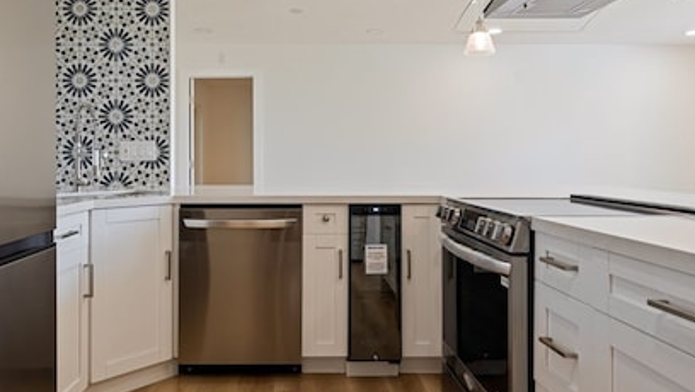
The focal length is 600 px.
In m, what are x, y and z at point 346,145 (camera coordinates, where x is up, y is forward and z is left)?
(0.58, 6.85, 0.02)

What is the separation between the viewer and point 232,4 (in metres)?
4.96

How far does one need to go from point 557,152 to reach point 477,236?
534 centimetres

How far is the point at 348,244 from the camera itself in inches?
117

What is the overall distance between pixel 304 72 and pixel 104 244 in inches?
181

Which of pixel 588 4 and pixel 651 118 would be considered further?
pixel 651 118

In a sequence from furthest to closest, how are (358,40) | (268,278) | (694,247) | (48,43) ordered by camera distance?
1. (358,40)
2. (268,278)
3. (48,43)
4. (694,247)

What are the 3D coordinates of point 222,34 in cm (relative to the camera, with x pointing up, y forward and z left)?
(169, 619, 132)

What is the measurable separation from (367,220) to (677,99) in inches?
227

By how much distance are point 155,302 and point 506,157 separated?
16.9 ft

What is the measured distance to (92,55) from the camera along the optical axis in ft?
10.8

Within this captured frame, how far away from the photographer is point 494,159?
23.0ft

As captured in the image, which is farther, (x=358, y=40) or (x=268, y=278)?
(x=358, y=40)

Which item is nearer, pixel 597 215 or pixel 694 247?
pixel 694 247

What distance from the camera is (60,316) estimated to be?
84.6 inches

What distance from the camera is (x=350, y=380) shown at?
9.58 feet

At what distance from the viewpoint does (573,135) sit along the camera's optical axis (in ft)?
23.3

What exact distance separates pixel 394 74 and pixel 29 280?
19.0 feet

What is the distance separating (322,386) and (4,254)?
179cm

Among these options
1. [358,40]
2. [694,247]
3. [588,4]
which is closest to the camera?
[694,247]

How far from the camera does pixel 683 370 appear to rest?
3.80 feet

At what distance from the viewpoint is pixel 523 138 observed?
7.06 meters

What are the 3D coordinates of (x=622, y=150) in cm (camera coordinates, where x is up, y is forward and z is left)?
(53, 716, -319)
